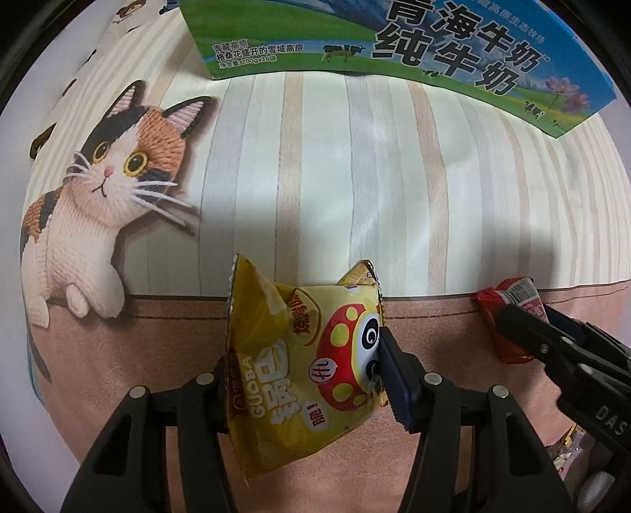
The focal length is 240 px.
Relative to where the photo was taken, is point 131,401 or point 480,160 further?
point 480,160

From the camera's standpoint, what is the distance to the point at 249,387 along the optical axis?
0.278 feet

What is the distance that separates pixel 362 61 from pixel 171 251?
16.9cm

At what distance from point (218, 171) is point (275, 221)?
4.5cm

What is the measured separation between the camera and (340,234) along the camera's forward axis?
127 mm

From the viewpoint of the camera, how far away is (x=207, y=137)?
121 mm

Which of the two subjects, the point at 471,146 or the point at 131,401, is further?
the point at 471,146

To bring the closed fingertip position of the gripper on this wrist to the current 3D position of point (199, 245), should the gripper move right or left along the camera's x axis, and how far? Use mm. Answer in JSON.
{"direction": "left", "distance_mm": 63}

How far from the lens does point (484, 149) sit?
0.431 feet

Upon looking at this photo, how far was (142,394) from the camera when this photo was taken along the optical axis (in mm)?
64

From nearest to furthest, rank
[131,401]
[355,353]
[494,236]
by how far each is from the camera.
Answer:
1. [131,401]
2. [355,353]
3. [494,236]

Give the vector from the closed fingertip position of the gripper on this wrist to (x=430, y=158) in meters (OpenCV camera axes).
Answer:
(0.073, -0.103, 0.000)

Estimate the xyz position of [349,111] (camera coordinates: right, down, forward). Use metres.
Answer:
(0.021, -0.096, 0.128)

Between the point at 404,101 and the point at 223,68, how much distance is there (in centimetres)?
12.5

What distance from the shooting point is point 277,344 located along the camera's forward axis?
93 mm

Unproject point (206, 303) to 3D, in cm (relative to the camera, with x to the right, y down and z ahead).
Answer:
(-6.0, 2.0, 12.2)

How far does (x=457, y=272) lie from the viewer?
13.4 cm

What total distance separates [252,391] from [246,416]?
1.1cm

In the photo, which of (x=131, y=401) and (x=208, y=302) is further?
(x=208, y=302)

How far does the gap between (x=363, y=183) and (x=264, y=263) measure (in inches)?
2.74

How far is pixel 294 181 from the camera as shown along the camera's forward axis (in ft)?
0.410

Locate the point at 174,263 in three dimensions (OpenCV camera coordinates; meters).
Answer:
(-0.080, -0.002, 0.120)

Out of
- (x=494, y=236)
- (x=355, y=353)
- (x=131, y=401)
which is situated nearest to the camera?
(x=131, y=401)

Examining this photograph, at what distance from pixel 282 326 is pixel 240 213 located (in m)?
0.065

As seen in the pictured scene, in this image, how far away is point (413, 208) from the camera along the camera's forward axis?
0.130m

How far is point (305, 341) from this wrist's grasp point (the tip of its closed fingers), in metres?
0.034

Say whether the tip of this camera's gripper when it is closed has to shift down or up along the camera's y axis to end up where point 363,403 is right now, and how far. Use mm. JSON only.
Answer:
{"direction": "down", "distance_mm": 31}
